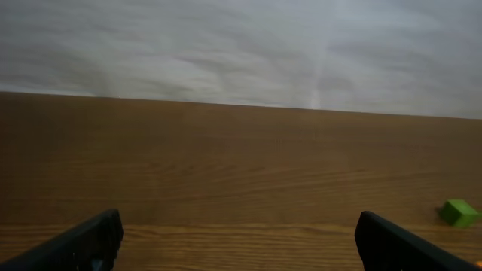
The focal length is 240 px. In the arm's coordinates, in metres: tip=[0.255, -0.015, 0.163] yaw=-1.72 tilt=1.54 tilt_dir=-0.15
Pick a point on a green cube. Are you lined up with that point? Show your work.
Green cube: pixel (459, 214)
Spot straight below the gripper: below the image
Error right in the image: about 0.310 m
Error up in the image: about 0.192 m
Image right, in the arm's axes = (cos(yaw), sin(yaw)) = (cos(-1.72), sin(-1.72)) = (-0.149, -0.989)
Image up, in the arm's axes = (-sin(yaw), cos(yaw)) = (0.989, -0.149)
Move = error right * image right + error up * image up = 0.310 * (-0.149, -0.989) + 0.192 * (0.989, -0.149) = (0.144, -0.335) m
Target = tip + move = (0.255, -0.015) + (0.144, -0.335) = (0.399, -0.350) m
Length of the move = sqrt(0.144^2 + (-0.335)^2) = 0.365 m
Lined up (within 0.02 m)? 0.365 >= 0.02, so no
